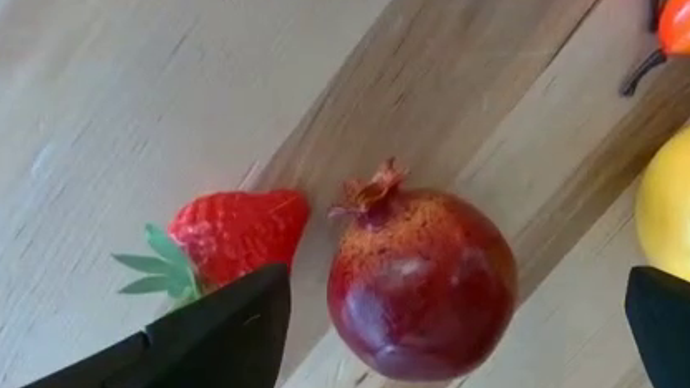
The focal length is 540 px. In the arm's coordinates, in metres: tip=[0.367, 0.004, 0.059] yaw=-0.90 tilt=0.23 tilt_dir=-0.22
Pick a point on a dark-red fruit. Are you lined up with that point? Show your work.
Dark-red fruit: at (420, 282)
Going straight down, the gripper lands at: (449, 284)
Error right in the picture ≈ -0.006 m
Error up in the picture ≈ 0.000 m
Picture right, in the arm's axes = (cos(yaw), sin(yaw)) = (cos(-0.90), sin(-0.90)) = (0.622, -0.783)
Picture up, in the arm's axes = (-sin(yaw), cos(yaw)) = (0.783, 0.622)
Move = error right · picture right + error up · picture up = -0.006 · (0.622, -0.783) + 0.000 · (0.783, 0.622) = (-0.004, 0.005) m
Goal = tip + move = (0.367, 0.004) + (-0.004, 0.005) = (0.363, 0.009) m
Length of the move = √((-0.004)² + 0.005²) = 0.006 m
Lined up (within 0.02 m)? 0.006 < 0.02, so yes
